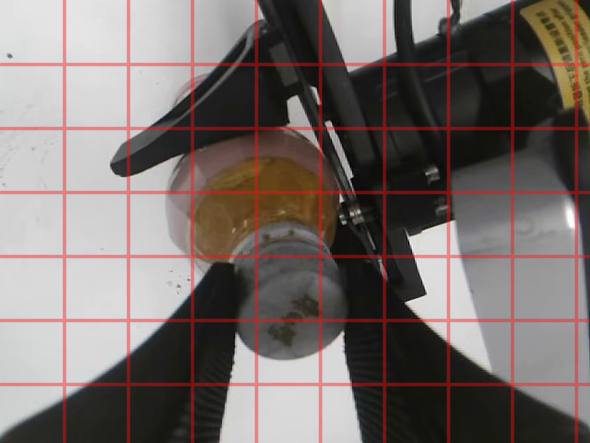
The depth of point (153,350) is 79 millimeters.
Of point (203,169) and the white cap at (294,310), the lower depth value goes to the white cap at (294,310).
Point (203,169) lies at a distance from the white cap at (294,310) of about 69 millimeters.
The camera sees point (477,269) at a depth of 102 millimeters.
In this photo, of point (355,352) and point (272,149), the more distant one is point (272,149).
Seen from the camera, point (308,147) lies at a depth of 170 millimeters.
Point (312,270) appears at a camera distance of 110 millimeters.
